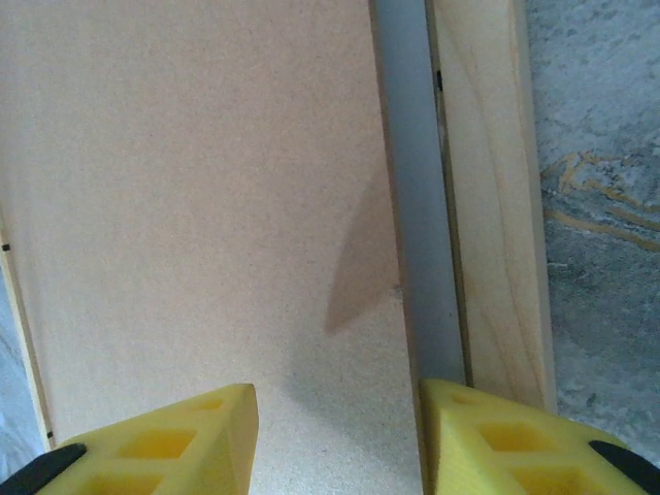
<question>What distance is the surface at (142, 128) from the camera at? Answer in a sentence.</question>
<answer>Measured from the camera, the surface at (142, 128) is 0.156 m away.</answer>
<question>Compare the depth of the surface at (152, 55) and the surface at (474, 369). Which is farther? Answer in a sentence.</question>
<answer>From the camera's viewpoint, the farther of the surface at (152, 55) and the surface at (474, 369) is the surface at (152, 55).</answer>
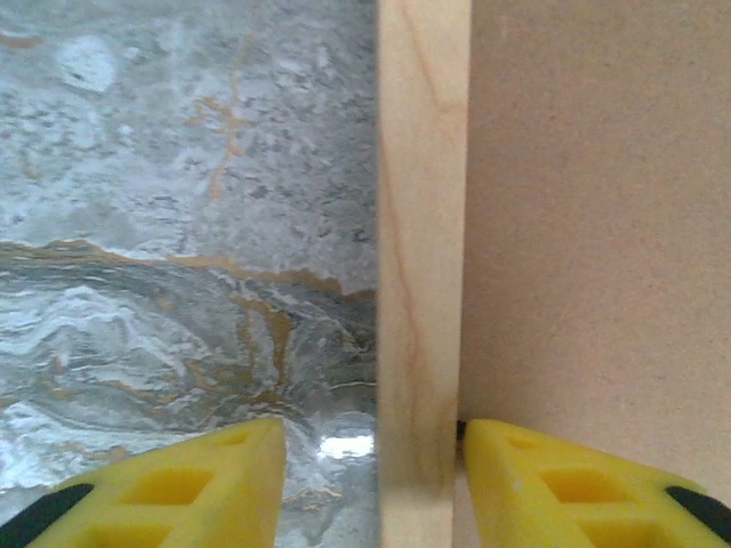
<question>What distance is the surface at (2, 359) from the camera at? Answer in a sentence.</question>
<answer>Measured from the camera, the surface at (2, 359) is 0.096 m away.</answer>
